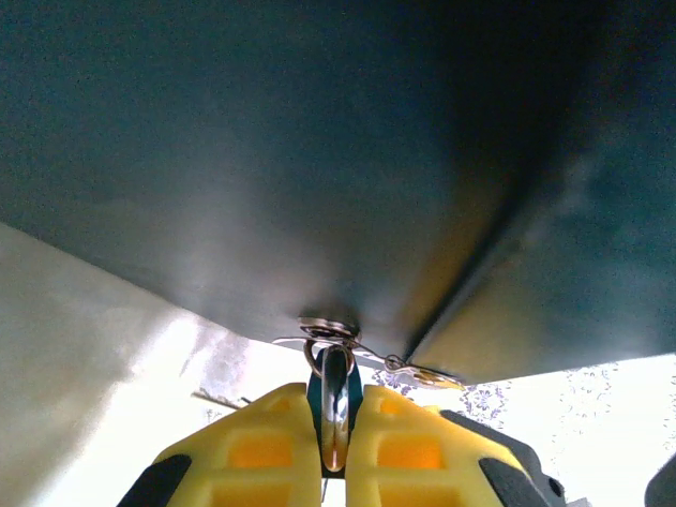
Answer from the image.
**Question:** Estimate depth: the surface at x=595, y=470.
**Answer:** 592 mm from the camera.

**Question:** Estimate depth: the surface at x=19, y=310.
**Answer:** 64 mm from the camera.

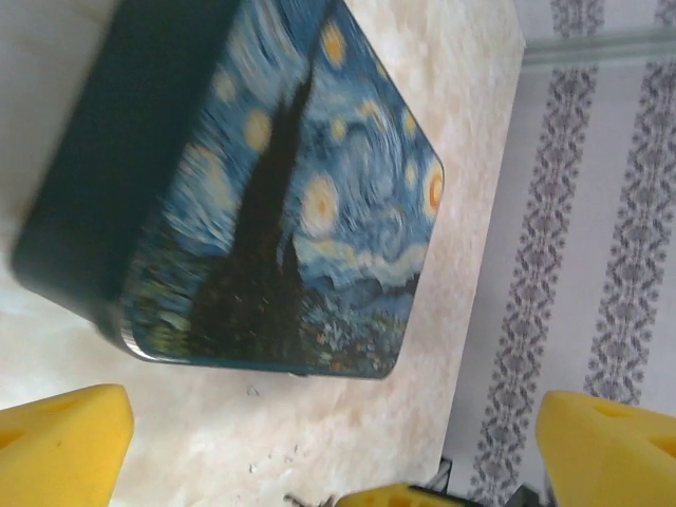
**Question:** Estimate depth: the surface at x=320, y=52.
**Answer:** 135 mm from the camera.

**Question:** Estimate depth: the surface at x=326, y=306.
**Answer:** 165 mm from the camera.

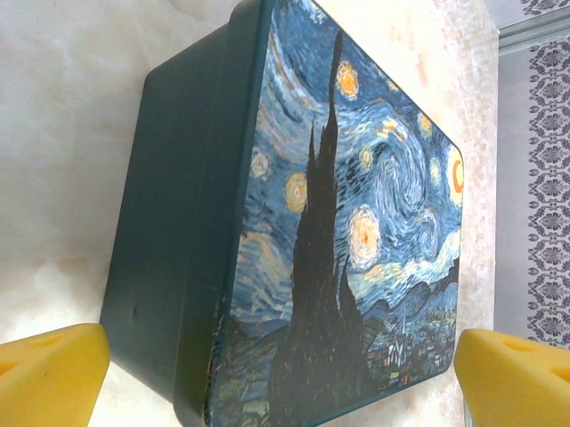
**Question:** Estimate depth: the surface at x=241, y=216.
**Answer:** 87 mm from the camera.

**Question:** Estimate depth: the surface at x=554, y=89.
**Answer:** 629 mm from the camera.

